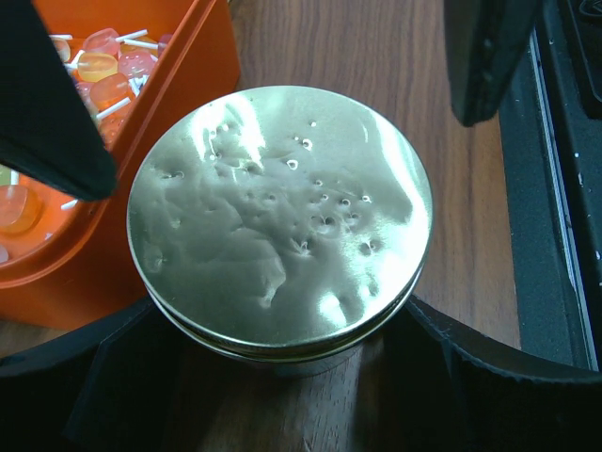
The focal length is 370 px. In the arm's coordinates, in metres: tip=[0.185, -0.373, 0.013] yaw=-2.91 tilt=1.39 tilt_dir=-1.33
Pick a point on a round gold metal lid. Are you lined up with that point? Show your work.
Round gold metal lid: at (280, 204)
Where the gripper would land, going straight down: (286, 289)
Error right in the image ≈ 0.005 m
Error up in the image ≈ -0.001 m
Image right, in the arm's axes = (cos(yaw), sin(yaw)) = (cos(-2.91), sin(-2.91)) = (-0.973, -0.230)
Image up, in the arm's axes = (-sin(yaw), cos(yaw)) = (0.230, -0.973)
Move = error right * image right + error up * image up = 0.005 * (-0.973, -0.230) + (-0.001) * (0.230, -0.973) = (-0.005, 0.000) m
Goal = tip + move = (0.185, -0.373) + (-0.005, 0.000) = (0.180, -0.373) m
Distance to move = sqrt((-0.005)^2 + 0.000^2) = 0.005 m
Lined up (within 0.02 m)? 0.005 < 0.02, so yes
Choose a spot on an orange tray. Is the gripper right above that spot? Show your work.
Orange tray: at (78, 275)
Where the gripper would land, going straight down: (286, 289)
Error right in the image ≈ -0.060 m
Error up in the image ≈ -0.011 m (measured parallel to the ground, though from here the point appears above the landing spot)
Image right, in the arm's axes = (cos(yaw), sin(yaw)) = (cos(-2.91), sin(-2.91)) = (-0.973, -0.230)
Image up, in the arm's axes = (-sin(yaw), cos(yaw)) = (0.230, -0.973)
Move = error right * image right + error up * image up = -0.060 * (-0.973, -0.230) + (-0.011) * (0.230, -0.973) = (0.056, 0.025) m
Goal = tip + move = (0.185, -0.373) + (0.056, 0.025) = (0.241, -0.348) m
Distance to move = sqrt(0.056^2 + 0.025^2) = 0.061 m
Lined up (within 0.02 m)? 0.061 >= 0.02, so no
